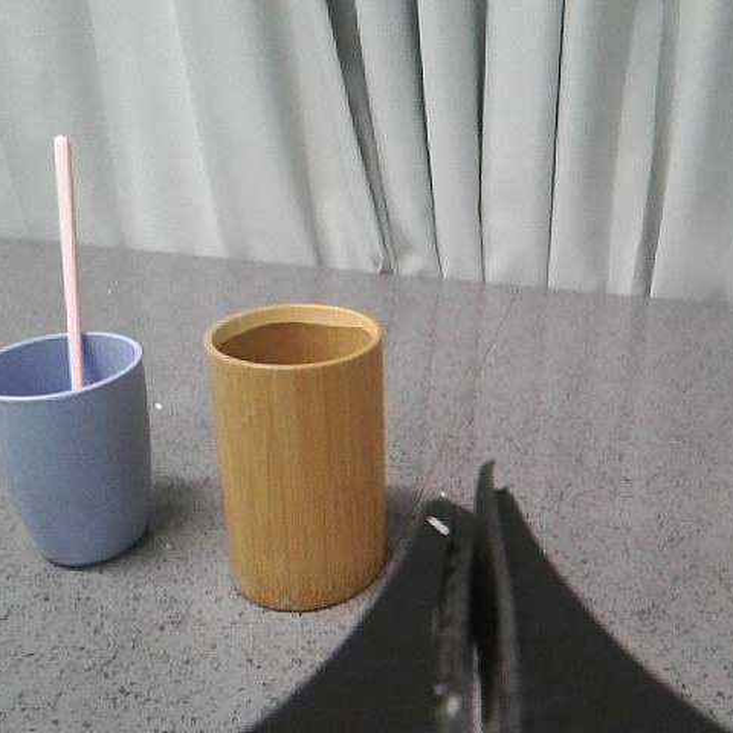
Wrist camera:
The width across the bamboo holder works out to 7.8 cm.
The estimate for the length of the bamboo holder is 15.2 cm.
Relative to the camera, the blue cup sits at a depth of 35.9 cm.
